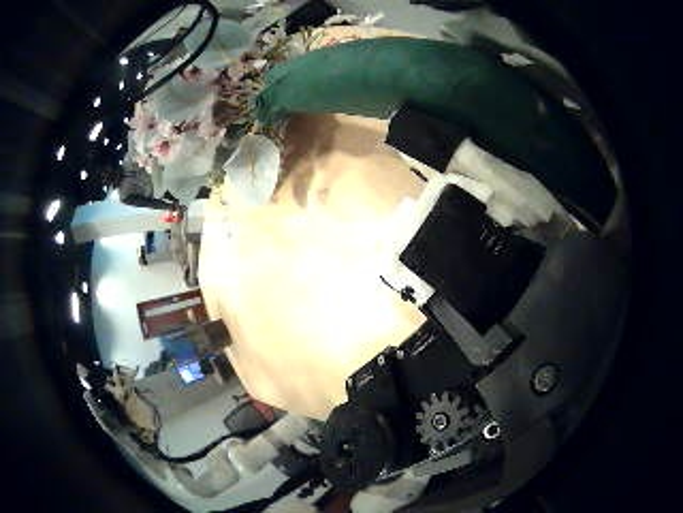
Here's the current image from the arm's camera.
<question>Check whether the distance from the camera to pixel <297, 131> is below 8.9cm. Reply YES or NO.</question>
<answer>NO</answer>
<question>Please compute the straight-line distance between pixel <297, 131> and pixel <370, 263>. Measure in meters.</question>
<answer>0.218m</answer>
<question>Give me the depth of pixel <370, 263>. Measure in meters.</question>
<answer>0.166m</answer>
